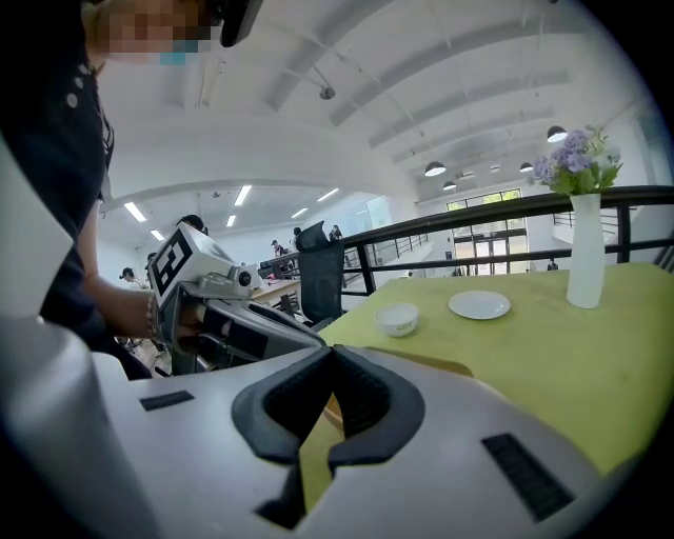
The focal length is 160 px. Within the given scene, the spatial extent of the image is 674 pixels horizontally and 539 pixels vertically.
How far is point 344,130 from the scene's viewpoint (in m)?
3.063

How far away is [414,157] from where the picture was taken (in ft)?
12.786

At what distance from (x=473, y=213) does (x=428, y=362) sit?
0.629 m

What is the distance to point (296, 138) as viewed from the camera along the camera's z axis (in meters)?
2.495

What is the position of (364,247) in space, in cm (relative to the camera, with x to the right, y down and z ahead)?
(19.2, -11.6, 99.3)

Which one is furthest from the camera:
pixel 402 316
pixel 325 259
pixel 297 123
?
pixel 297 123

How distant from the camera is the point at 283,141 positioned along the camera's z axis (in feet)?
7.683

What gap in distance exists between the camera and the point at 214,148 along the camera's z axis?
1.651 metres

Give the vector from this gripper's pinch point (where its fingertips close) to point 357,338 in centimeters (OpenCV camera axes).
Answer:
(6.1, 11.8, 24.9)

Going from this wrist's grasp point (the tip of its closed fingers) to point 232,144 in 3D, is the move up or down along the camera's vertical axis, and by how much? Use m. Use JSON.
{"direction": "up", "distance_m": 1.888}

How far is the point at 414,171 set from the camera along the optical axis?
440.4cm

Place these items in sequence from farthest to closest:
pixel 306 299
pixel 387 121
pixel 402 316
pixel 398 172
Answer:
pixel 398 172 → pixel 387 121 → pixel 306 299 → pixel 402 316

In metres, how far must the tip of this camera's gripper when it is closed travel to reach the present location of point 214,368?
0.109

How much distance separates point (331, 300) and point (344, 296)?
0.927ft

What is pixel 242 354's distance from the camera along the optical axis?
0.345 ft

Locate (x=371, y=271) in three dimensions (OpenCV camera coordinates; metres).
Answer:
(0.237, 0.032, 1.015)

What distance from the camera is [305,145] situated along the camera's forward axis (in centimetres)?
263.7

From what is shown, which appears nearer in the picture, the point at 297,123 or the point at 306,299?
the point at 306,299

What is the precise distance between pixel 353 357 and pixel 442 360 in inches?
9.37

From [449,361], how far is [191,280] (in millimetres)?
363

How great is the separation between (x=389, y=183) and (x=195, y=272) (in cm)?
539.1

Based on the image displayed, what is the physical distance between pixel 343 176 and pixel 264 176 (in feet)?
5.971

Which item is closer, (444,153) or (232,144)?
(232,144)

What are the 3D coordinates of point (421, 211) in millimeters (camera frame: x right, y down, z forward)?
(3177, -2013, 5213)

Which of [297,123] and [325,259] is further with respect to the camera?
[297,123]

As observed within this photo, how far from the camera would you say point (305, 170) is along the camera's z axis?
2.683 metres

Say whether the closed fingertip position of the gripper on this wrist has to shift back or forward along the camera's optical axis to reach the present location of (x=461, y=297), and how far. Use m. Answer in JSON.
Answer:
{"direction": "forward", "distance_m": 0.261}
